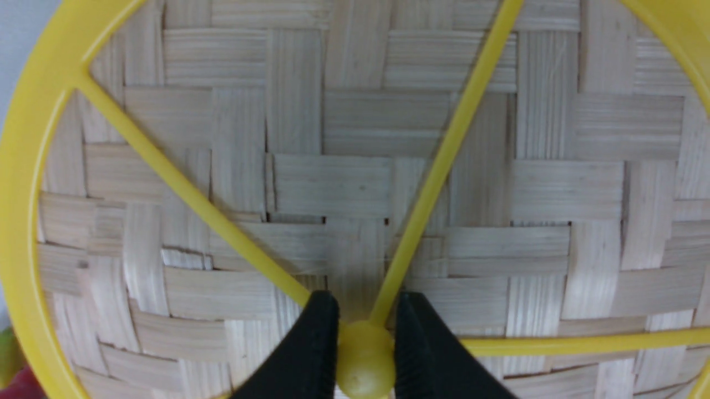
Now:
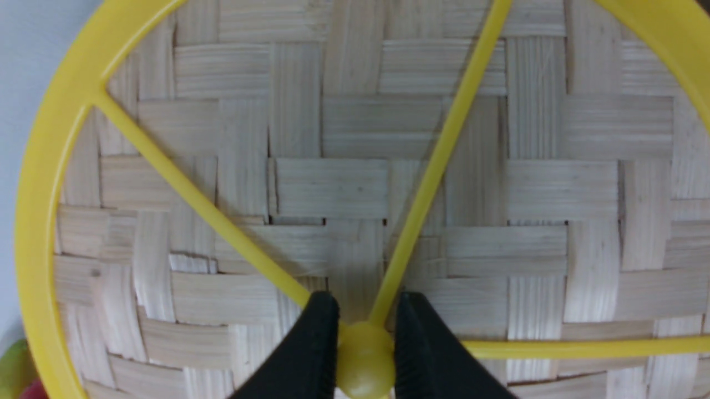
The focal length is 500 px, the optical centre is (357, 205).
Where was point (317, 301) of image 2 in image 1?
on the gripper
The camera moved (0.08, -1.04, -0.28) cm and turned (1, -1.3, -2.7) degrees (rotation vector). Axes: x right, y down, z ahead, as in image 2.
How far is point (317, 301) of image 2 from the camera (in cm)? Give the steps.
Match in image 1: it moves with the camera, so can't triangulate
Estimated depth: about 10.7 cm
